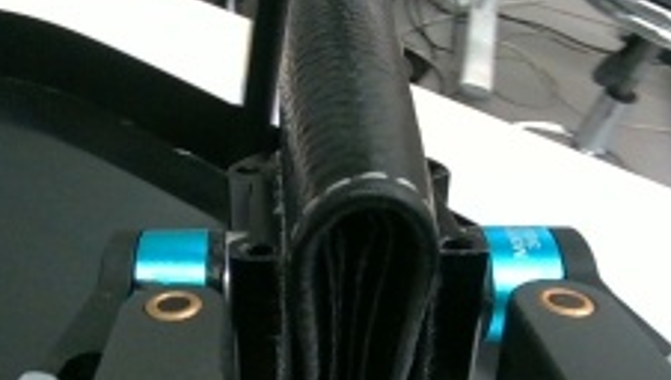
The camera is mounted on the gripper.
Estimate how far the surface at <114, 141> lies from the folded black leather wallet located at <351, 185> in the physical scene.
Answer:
17 centimetres
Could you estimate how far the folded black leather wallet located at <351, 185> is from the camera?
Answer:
8 centimetres
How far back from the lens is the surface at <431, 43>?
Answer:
164 centimetres
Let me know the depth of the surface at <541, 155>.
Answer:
32 centimetres
